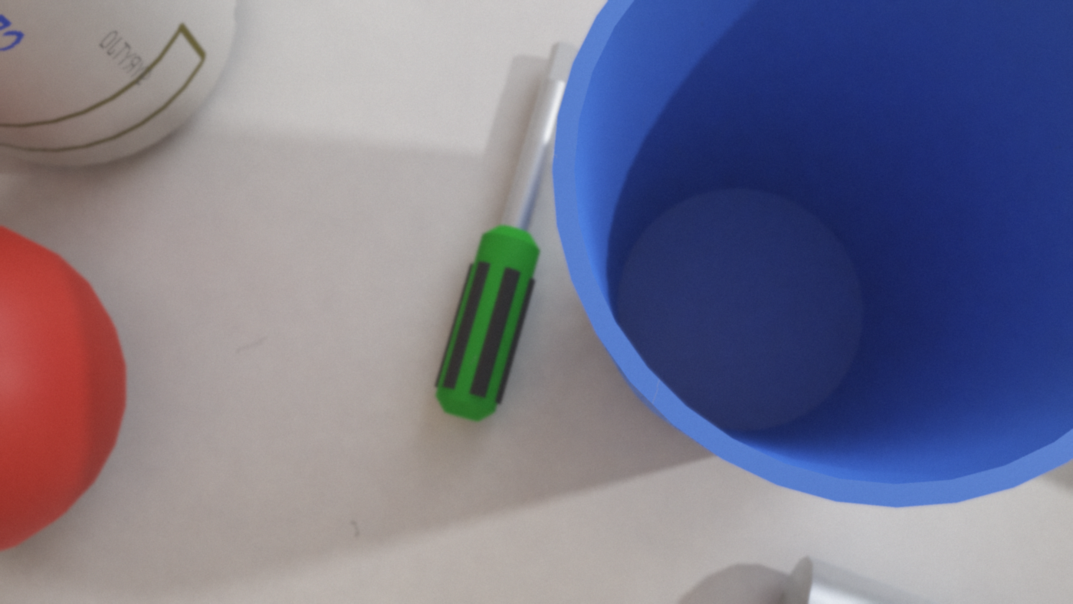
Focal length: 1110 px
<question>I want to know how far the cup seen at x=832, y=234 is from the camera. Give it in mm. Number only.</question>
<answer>260</answer>
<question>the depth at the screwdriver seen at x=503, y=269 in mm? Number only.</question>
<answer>247</answer>
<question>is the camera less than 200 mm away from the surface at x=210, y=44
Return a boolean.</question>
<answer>False</answer>
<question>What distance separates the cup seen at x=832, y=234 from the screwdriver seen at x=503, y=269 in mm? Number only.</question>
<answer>78</answer>
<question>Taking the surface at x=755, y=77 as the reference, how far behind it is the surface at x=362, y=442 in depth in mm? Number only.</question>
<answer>46</answer>
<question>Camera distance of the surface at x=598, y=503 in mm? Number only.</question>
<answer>253</answer>
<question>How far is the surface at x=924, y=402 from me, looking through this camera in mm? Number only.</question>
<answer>200</answer>
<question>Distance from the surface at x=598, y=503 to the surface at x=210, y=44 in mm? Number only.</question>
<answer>137</answer>
